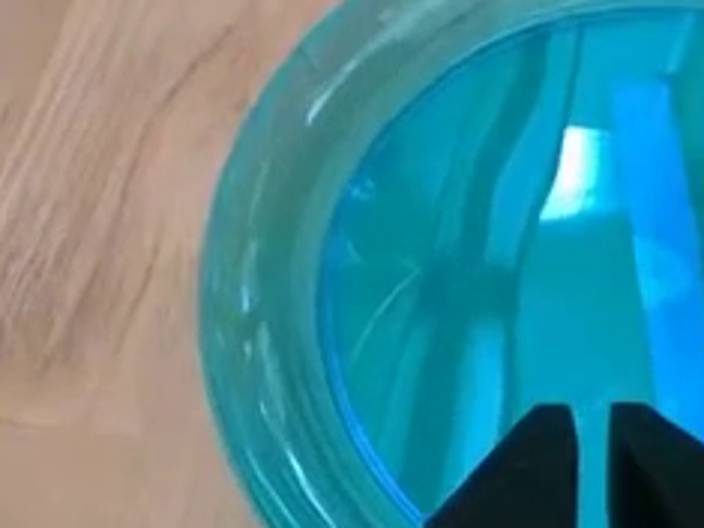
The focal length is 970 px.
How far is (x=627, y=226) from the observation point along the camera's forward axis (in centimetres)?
17.4

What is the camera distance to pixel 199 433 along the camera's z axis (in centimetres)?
17.4

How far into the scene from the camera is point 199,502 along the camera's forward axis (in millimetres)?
168

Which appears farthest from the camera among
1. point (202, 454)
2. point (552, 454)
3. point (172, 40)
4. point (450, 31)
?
point (172, 40)

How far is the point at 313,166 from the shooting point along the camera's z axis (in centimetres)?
19.0

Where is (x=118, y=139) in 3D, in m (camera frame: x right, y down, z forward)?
(-0.046, -0.025, 0.207)

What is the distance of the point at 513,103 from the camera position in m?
0.189

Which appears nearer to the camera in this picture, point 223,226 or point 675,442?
point 675,442

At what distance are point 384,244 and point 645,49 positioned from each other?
0.211ft

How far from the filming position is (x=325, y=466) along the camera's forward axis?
0.539ft

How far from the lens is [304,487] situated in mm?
163

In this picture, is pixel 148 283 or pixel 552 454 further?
pixel 148 283

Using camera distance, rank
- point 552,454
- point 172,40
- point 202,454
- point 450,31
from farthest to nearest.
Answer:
point 172,40
point 450,31
point 202,454
point 552,454

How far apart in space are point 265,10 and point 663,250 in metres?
0.101

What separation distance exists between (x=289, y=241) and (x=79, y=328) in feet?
0.137

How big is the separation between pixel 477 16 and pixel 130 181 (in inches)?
3.01

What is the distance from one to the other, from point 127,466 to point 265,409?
0.026m

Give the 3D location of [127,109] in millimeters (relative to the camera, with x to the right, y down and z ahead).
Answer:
(-45, -32, 210)

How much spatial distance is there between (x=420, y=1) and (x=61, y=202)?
0.082m

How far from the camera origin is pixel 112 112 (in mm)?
210

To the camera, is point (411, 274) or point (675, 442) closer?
point (675, 442)

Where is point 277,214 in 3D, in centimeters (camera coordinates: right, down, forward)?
(-1.3, -0.9, 18.8)

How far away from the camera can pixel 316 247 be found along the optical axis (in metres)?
0.184
